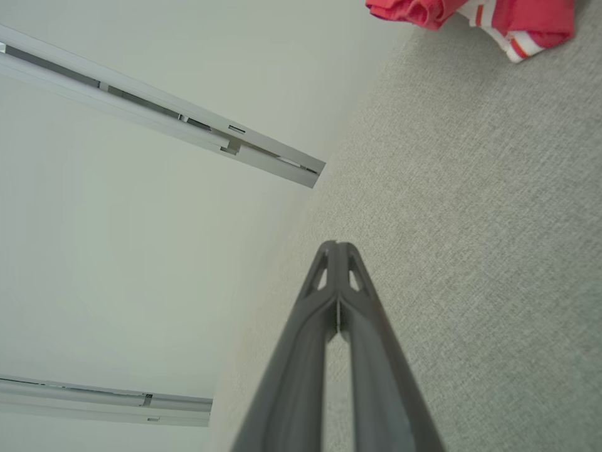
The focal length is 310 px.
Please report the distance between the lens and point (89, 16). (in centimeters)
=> About 51.1 cm
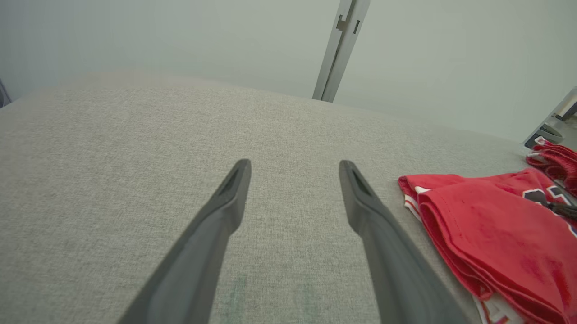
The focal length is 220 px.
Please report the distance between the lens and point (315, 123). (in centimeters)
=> About 33.9 cm
